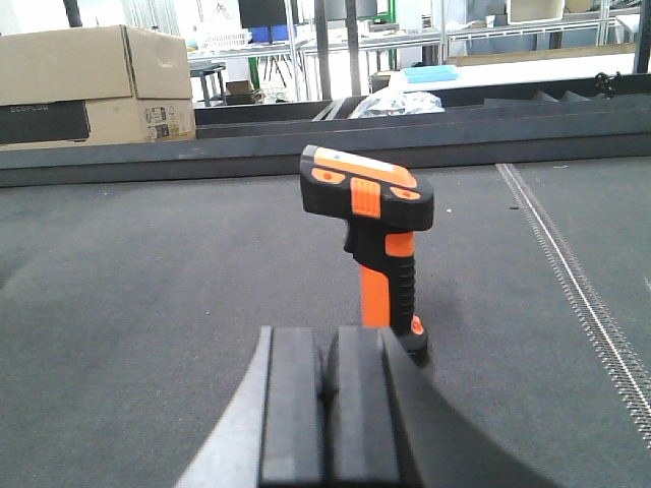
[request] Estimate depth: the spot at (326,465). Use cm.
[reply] ~7 cm.
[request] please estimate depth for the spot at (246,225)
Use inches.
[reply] ~30 in.
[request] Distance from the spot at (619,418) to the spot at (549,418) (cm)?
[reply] ~5 cm.
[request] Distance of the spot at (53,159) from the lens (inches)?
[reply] ~41 in.
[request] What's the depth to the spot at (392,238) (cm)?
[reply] ~39 cm.
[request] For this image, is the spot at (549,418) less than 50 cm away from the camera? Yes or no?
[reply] Yes.
